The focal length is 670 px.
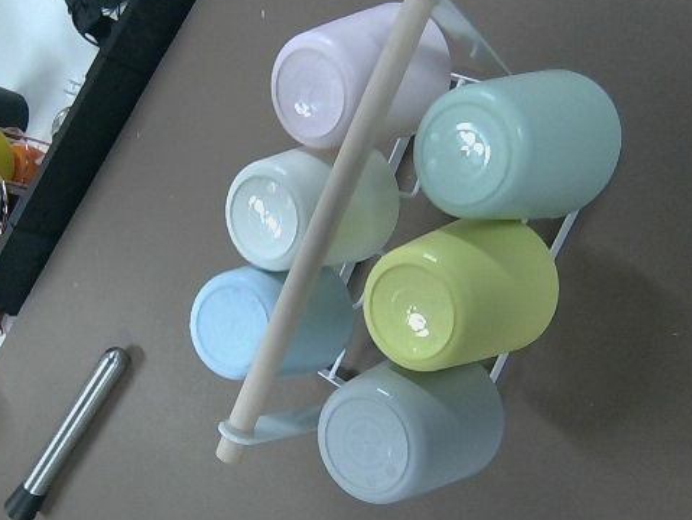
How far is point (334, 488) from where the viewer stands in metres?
0.491

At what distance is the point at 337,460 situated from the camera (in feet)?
1.038

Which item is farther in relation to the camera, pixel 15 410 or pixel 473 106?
pixel 15 410

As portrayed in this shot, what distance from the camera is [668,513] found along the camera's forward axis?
0.387 metres

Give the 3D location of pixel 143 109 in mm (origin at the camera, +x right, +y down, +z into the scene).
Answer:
(-190, -142, 627)

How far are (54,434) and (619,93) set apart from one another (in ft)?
1.811

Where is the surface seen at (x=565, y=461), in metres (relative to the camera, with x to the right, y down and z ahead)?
(0.134, 0.124, 0.417)

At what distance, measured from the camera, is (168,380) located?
58.0 centimetres

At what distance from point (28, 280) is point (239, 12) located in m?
0.350

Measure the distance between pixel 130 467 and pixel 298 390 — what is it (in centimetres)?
19.7

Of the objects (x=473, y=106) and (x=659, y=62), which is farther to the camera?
(x=659, y=62)

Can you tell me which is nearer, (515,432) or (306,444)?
(515,432)

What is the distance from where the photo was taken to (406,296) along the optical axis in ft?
0.999

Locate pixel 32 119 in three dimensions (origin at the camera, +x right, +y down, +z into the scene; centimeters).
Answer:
(-41.9, -18.9, 88.3)

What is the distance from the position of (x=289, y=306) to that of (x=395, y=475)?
90 millimetres

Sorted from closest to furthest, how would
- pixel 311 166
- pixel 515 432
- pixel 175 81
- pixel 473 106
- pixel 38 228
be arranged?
pixel 473 106 < pixel 311 166 < pixel 515 432 < pixel 175 81 < pixel 38 228

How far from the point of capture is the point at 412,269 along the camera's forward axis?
0.989 ft

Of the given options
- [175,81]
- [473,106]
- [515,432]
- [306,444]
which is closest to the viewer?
[473,106]

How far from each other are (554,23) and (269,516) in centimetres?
40.8

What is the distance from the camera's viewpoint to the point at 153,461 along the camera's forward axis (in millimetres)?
580

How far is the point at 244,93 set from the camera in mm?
569

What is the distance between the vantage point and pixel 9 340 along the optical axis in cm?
69.5

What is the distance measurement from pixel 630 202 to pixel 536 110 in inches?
6.07
